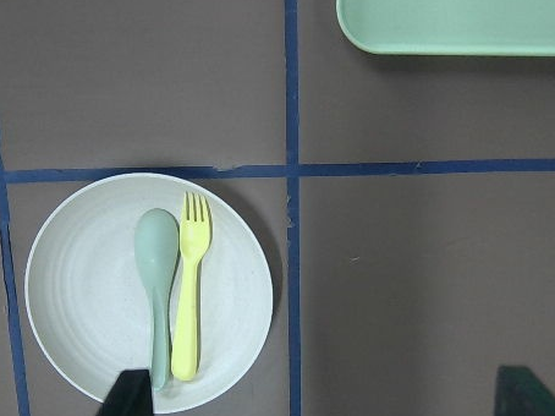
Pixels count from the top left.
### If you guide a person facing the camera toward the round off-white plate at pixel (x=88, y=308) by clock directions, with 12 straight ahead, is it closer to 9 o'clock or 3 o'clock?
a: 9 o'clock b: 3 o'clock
b

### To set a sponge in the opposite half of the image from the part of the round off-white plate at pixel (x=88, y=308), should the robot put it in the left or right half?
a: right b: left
a

